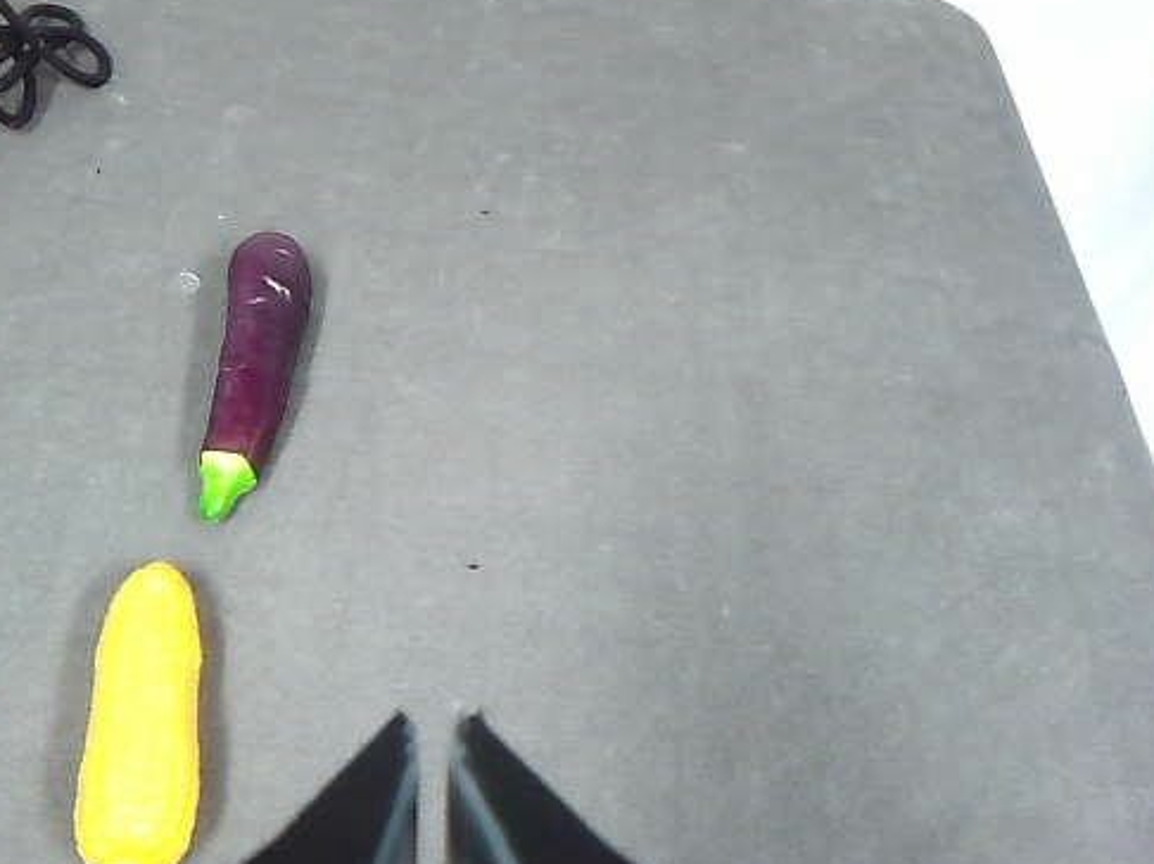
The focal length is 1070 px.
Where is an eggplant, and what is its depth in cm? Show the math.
Pixel: (267, 271)
Endpoints: (220, 373), (290, 384)
Apparent size = √((290 − 220)² + (384 − 373)²) = 71 px
Real size ≈ 3.4 cm
Distance from the camera = focal length × real size ÷ apparent size = 1070 × 3.4 ÷ 71 = 51.2 cm
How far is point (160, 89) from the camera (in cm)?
65.1
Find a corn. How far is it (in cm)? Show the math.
Pixel: (138, 772)
Endpoints: (90, 716), (197, 729)
Apparent size = √((197 − 90)² + (729 − 716)²) = 108 px
Real size ≈ 4.0 cm
Distance from the camera = focal length × real size ÷ apparent size = 1070 × 4.0 ÷ 108 = 39.6 cm
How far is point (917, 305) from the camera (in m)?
0.64
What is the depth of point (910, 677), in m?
0.51
